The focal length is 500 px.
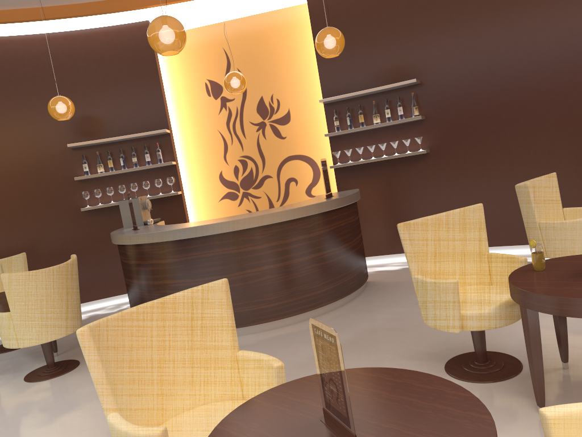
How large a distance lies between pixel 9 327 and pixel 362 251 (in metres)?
3.53

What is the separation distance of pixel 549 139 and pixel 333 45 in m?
2.73

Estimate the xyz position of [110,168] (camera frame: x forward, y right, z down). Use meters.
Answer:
(6.92, -2.48, -0.69)

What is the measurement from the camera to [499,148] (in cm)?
599

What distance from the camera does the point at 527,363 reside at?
3.22 meters

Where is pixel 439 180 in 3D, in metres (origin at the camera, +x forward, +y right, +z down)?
(6.40, 1.89, -0.49)

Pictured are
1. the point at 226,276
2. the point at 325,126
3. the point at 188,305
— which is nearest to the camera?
the point at 188,305

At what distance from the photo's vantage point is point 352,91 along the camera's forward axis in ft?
21.8

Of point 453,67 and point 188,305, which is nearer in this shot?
point 188,305

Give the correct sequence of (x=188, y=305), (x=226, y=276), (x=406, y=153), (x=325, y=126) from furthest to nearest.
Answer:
(x=325, y=126) > (x=406, y=153) > (x=226, y=276) > (x=188, y=305)

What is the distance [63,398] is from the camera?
3967 millimetres

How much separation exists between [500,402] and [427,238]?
1138mm

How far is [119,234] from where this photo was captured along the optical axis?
523cm

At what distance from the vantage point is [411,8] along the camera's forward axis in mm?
6211

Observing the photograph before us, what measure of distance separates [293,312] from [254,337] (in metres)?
0.43

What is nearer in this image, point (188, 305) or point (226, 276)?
point (188, 305)

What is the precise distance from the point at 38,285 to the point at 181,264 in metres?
1.21

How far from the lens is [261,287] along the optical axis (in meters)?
4.70

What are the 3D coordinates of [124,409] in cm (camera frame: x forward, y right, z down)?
(203, -67, 77)

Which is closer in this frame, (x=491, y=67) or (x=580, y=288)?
(x=580, y=288)

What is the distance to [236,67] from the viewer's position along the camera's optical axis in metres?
7.64

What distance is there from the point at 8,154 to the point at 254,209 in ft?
11.4

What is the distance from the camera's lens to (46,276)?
4.31 meters
